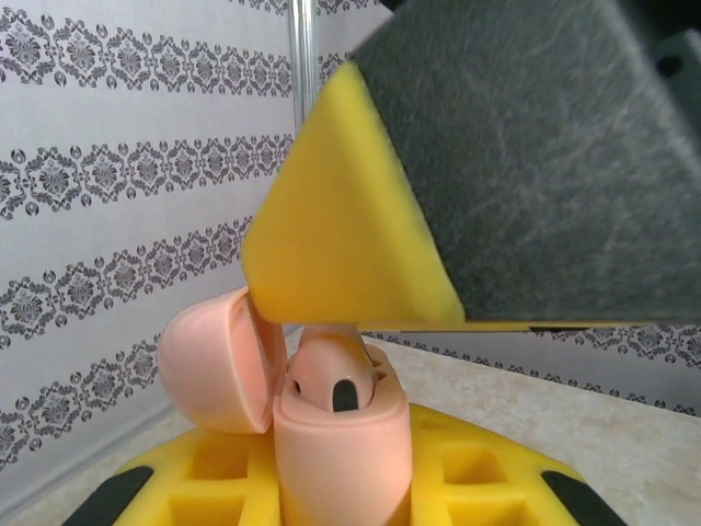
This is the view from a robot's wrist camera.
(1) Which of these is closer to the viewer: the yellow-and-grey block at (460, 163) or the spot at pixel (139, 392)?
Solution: the yellow-and-grey block at (460, 163)
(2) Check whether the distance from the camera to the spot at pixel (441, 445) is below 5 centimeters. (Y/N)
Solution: N
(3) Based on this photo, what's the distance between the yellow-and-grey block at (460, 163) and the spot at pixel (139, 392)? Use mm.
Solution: 664 millimeters
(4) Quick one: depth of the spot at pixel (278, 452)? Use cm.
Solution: 6.0 centimeters
